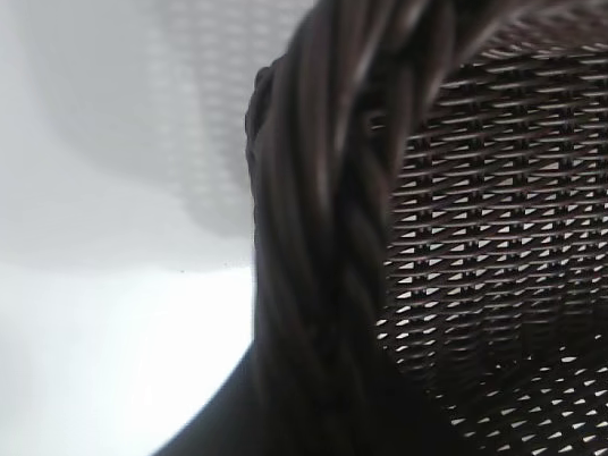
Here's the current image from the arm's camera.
<question>When you look at this photo, can you tell me which of the two, the spot at pixel <40, 38> or the spot at pixel <230, 430>, is positioned farther away from the camera that took it?</question>
<answer>the spot at pixel <40, 38></answer>
<question>Give the 3D distance separating the spot at pixel <238, 6> and the spot at pixel <528, 231>. I need it in cm.</question>
<answer>about 14.9 cm</answer>
<question>Which is nearer to us in this shot, the spot at pixel <155, 86> or the spot at pixel <427, 439>?</question>
<answer>the spot at pixel <427, 439></answer>
<question>Distance, the spot at pixel <531, 270> to the spot at pixel <230, 430> in cm?</question>
<answer>about 18.5 cm</answer>
<question>What depth would a depth sensor at the camera report for the spot at pixel <528, 231> in cm?</question>
<answer>about 22.9 cm</answer>
